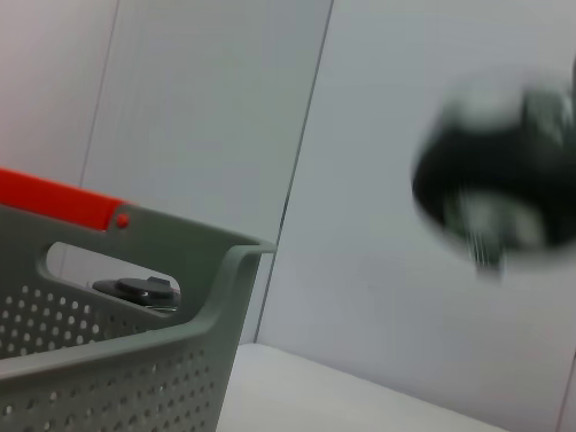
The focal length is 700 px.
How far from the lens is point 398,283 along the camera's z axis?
0.885 metres

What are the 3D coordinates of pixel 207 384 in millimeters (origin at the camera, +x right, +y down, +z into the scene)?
(-41, 85, 355)

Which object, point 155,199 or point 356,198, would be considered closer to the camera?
point 155,199

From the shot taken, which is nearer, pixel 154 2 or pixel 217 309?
pixel 217 309

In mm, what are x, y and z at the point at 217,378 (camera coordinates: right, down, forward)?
(-37, 85, 367)

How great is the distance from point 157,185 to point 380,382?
0.401 meters

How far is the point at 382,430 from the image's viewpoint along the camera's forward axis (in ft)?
2.340

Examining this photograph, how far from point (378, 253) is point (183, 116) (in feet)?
1.090

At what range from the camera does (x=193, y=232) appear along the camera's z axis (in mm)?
431

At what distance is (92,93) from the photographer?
1.897 ft

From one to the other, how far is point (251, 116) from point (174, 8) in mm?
190

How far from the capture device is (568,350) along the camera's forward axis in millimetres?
820

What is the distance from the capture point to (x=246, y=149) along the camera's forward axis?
81.4 centimetres

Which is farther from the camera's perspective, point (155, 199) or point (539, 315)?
point (539, 315)

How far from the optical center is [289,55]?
857 millimetres

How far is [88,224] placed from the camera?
464 mm

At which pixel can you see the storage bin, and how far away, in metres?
(77,378), 0.253 metres

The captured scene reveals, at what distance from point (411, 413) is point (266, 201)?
1.005 ft
